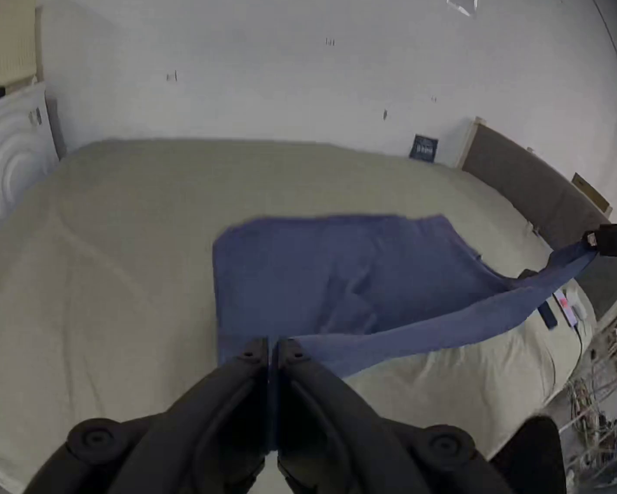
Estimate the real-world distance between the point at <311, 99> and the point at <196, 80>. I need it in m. 0.500 m
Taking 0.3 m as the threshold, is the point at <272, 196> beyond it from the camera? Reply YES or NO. YES
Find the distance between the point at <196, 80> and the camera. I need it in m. 0.780 m
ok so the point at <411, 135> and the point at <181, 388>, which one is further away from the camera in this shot The point at <411, 135>
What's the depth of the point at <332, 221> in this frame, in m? 0.550 m
